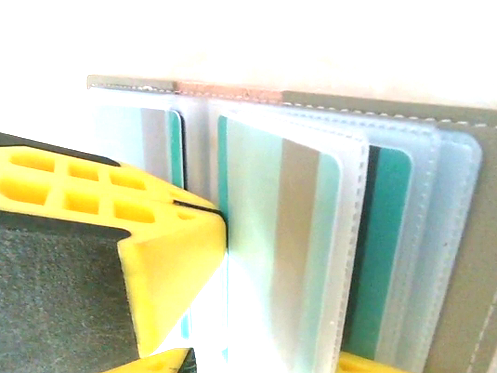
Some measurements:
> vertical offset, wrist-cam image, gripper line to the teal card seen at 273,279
Estimate: 0.022 m up.
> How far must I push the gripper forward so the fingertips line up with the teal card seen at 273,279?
0.007 m more.
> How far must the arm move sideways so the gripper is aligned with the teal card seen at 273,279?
Maybe 0.005 m to the right.
